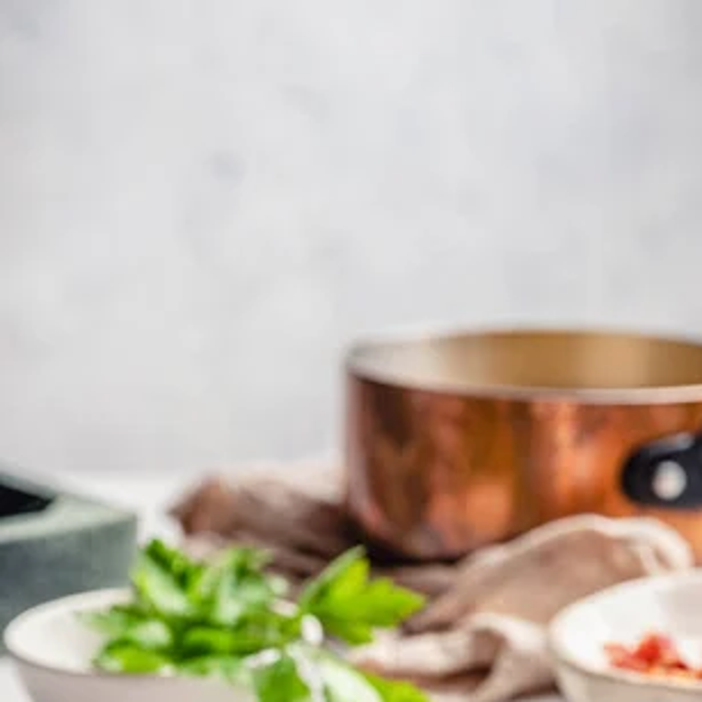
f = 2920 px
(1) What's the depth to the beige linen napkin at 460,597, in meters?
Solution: Approximately 1.01 meters.
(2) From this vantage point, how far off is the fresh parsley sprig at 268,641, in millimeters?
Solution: Approximately 886 millimeters.
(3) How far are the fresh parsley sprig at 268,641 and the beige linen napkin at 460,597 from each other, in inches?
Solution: Approximately 6 inches.
